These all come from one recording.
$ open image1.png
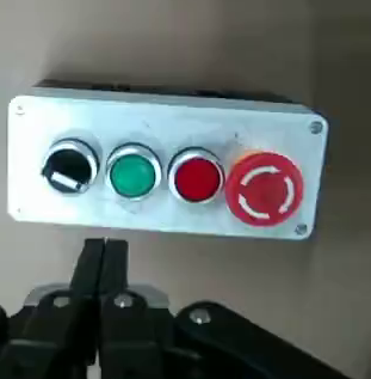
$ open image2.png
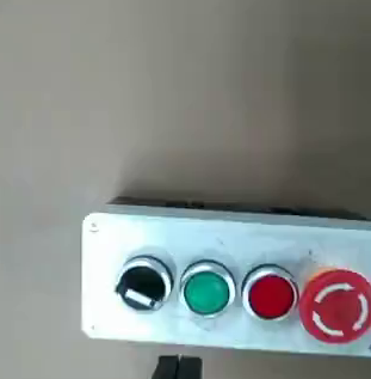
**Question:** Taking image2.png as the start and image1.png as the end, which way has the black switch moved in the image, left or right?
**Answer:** left

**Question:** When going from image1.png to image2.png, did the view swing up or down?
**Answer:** up

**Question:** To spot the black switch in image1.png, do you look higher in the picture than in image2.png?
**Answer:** yes

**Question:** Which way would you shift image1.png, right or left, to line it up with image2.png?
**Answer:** right

